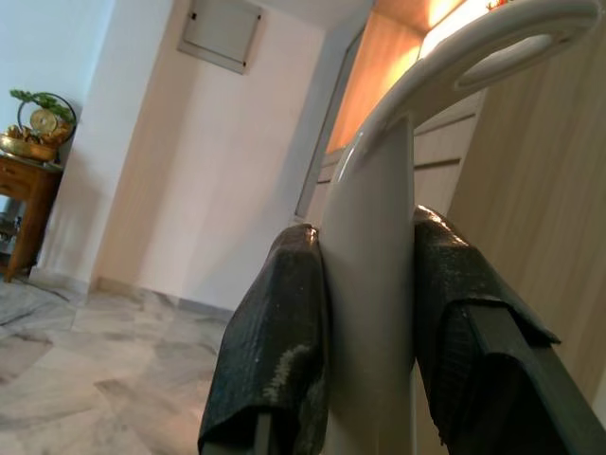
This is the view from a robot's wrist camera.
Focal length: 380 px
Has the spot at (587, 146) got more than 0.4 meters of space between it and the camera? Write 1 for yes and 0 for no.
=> 1
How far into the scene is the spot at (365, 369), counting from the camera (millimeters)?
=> That's 75 millimeters.
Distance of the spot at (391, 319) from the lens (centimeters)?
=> About 7.5 centimeters.
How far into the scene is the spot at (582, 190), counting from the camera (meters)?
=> 0.710 meters, roughly.
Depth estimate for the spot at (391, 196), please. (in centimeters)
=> Somewhere near 7.6 centimeters.
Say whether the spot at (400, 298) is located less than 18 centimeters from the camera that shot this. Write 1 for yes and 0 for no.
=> 1
